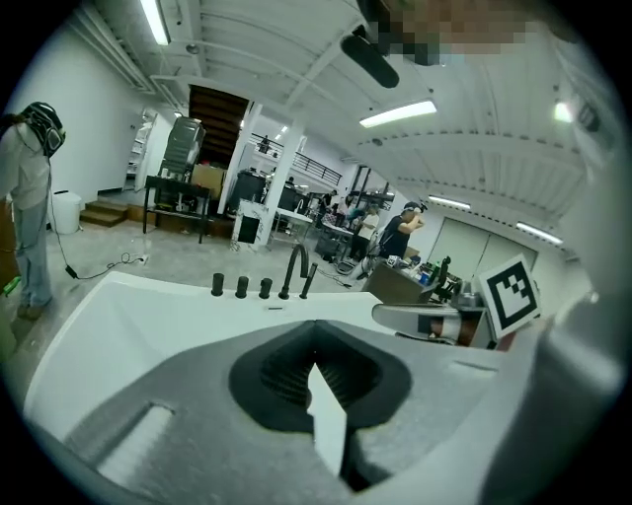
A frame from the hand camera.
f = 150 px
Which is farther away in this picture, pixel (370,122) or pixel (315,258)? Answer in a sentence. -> Between pixel (370,122) and pixel (315,258), the one lying at greater depth is pixel (315,258).
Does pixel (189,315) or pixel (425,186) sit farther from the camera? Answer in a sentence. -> Looking at pixel (189,315) and pixel (425,186), the one further back is pixel (425,186).
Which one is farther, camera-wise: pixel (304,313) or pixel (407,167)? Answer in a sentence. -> Ranking pixel (304,313) and pixel (407,167) by depth, the farther comes out as pixel (407,167).
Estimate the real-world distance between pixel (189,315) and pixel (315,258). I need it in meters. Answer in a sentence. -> Between pixel (189,315) and pixel (315,258), the distance is 2.84 metres.
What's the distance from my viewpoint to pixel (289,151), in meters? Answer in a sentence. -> Pixel (289,151) has a depth from the camera of 2.44 metres.
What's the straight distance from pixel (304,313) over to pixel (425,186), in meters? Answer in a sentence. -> As the crow flies, pixel (304,313) to pixel (425,186) is 4.70 metres.
